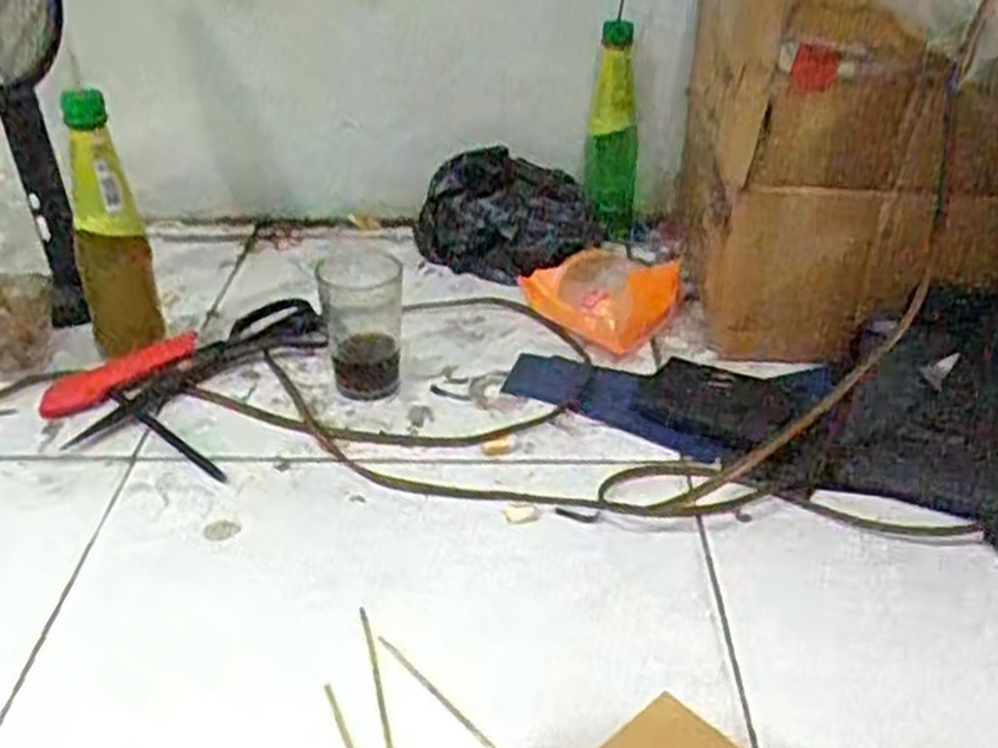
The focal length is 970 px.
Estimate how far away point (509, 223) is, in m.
0.902
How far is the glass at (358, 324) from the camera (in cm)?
76.4
